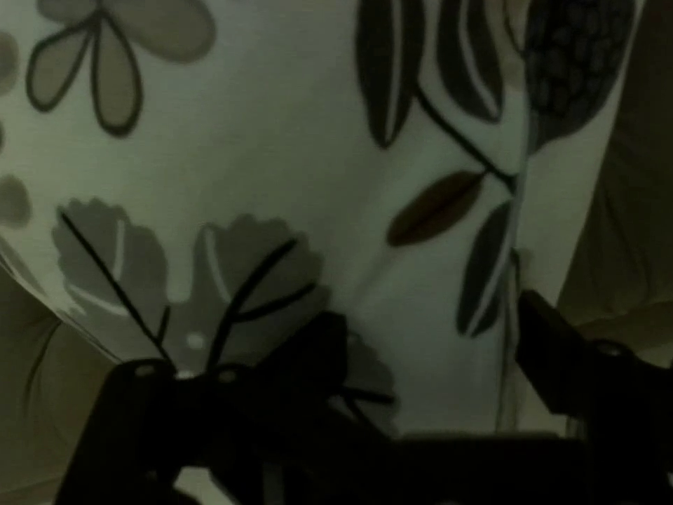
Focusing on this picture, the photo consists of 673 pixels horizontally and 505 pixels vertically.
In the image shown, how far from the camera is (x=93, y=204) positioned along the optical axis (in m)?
0.130

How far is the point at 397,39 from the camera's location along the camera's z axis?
104mm

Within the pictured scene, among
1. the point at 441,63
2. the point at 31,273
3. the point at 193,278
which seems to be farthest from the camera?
the point at 31,273

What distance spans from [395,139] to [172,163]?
0.051 metres

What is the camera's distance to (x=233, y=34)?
105 mm

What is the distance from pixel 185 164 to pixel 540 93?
0.276 feet

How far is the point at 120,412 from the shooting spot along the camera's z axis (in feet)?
0.326

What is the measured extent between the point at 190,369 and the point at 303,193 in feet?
0.208

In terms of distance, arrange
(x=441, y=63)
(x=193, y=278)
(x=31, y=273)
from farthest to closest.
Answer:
(x=31, y=273), (x=193, y=278), (x=441, y=63)

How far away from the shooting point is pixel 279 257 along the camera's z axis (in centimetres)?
12.5

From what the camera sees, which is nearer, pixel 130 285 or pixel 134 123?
pixel 134 123

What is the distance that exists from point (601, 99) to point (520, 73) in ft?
0.119

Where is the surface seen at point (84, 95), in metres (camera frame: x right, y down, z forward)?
(-0.059, -0.037, 0.119)

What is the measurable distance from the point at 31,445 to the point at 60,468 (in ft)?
0.079

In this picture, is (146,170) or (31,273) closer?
(146,170)

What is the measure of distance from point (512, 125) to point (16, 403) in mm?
324

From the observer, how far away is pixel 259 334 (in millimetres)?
134

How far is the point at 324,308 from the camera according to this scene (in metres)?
0.130

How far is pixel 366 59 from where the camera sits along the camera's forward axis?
10.5 cm

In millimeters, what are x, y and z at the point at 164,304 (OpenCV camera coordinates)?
(-46, 14, 137)

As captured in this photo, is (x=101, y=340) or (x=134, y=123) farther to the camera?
(x=101, y=340)

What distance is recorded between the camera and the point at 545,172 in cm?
13.3

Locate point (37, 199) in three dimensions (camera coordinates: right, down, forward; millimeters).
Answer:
(-81, -14, 137)
